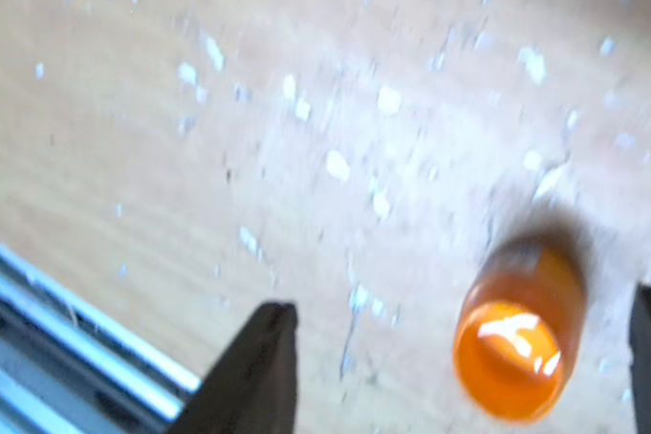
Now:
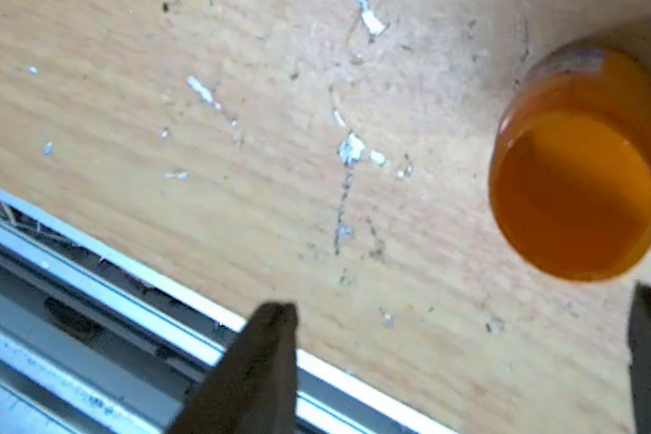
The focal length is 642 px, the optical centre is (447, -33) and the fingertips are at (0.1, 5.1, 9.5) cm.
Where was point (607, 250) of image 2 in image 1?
[526, 403]
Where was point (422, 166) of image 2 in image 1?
[410, 316]
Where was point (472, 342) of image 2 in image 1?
out of view
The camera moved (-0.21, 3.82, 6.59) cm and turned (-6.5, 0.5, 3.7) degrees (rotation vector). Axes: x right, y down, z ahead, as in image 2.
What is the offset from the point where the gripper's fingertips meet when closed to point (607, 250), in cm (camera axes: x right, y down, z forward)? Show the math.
Same point in image 1: (526, 403)
Lens distortion: small
Corrected for the turn = (526, 403) rotated by (6.5, -0.5, -3.7) degrees = (539, 298)
Disparity in x = 539 - 607 = -68 px
Pixels from centre = 539 - 447 = 92 px
Depth = (focal length * move right - pixels from centre * move ahead) / disparity = (642 * (-0.21) - 92 * 6.59) / (-68) = (-134.82 - 606.28) / (-68) = -741.1 / (-68) = 10.9 cm
Right of the camera ≈ 2.7 cm
Down from the camera ≈ 4.5 cm
From the fingertips = (right, down, depth) - fingertips = (2.7, 4.5, 10.9) - (0.1, 5.1, 9.5) = (2.6, -0.6, 1.4) cm
Between the fingers? no
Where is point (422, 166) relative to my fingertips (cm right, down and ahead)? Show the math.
Same point in image 1: (410, 316)
Lens distortion: small, but non-square pixels can throw off triangulation
Depth by eye ≈ 15.5 cm
Right of the camera ≈ -0.6 cm
Down from the camera ≈ 4.5 cm
From the fingertips = (right, down, depth) - fingertips = (-0.6, 4.5, 15.5) - (0.1, 5.1, 9.5) = (-0.7, -0.6, 6.0) cm
Between the fingers? no
